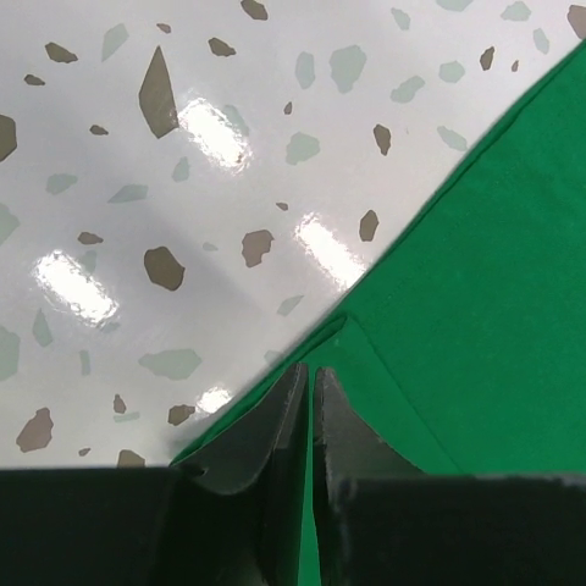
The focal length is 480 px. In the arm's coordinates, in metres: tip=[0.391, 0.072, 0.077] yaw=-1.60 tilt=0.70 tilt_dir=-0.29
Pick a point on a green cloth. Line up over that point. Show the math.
Green cloth: pixel (534, 332)
Spot straight below the gripper: (286, 326)
Offset right in the image ≈ 0.125 m
Offset up in the image ≈ -0.009 m
Image right, in the arm's axes = (cos(yaw), sin(yaw)) = (cos(-1.60), sin(-1.60)) = (-0.029, -1.000)
Image up, in the arm's axes = (-sin(yaw), cos(yaw)) = (1.000, -0.029)
Move = offset right * image right + offset up * image up = 0.125 * (-0.029, -1.000) + (-0.009) * (1.000, -0.029) = (-0.013, -0.125) m
New position = tip + move = (0.391, 0.072) + (-0.013, -0.125) = (0.378, -0.053) m
Length of the move = sqrt((-0.013)^2 + (-0.125)^2) = 0.126 m
Lined up before the move (within 0.02 m)? 0.126 >= 0.02, so no
